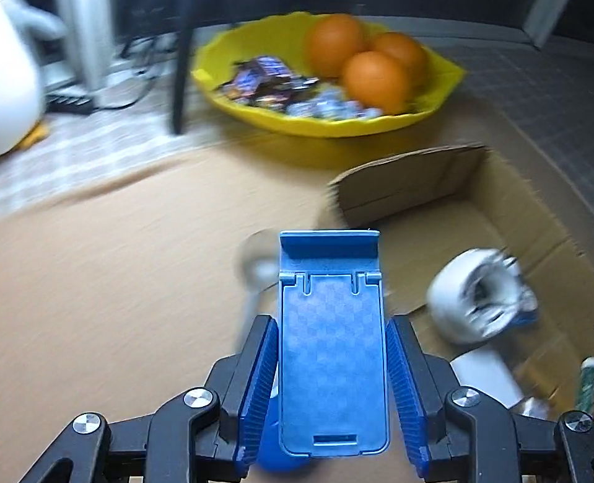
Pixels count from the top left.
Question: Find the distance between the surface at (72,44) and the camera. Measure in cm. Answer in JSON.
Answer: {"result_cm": 31.4}

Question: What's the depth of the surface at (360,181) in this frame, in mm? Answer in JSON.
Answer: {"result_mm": 251}

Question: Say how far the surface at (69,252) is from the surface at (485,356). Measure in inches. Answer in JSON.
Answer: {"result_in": 11.8}

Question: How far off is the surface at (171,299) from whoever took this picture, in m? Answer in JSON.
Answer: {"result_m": 0.243}

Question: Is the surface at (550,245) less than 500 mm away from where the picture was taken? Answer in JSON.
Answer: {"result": true}

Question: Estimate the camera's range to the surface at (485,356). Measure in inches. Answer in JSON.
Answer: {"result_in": 8.6}

